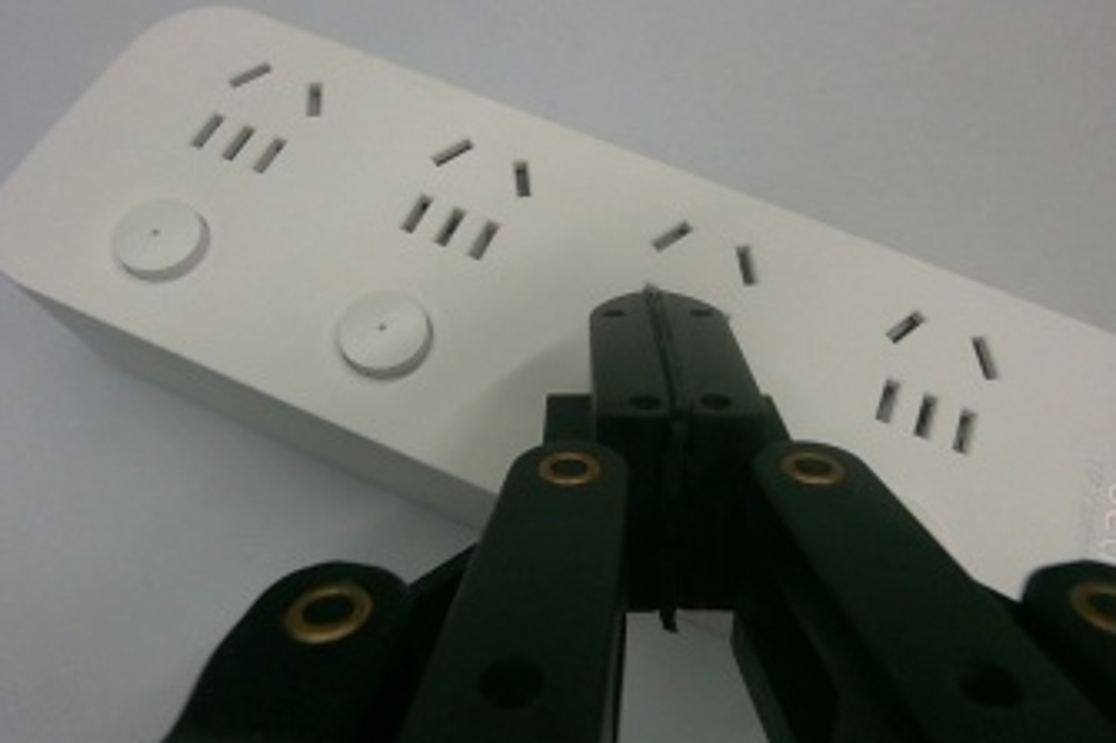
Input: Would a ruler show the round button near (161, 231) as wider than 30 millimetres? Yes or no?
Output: No
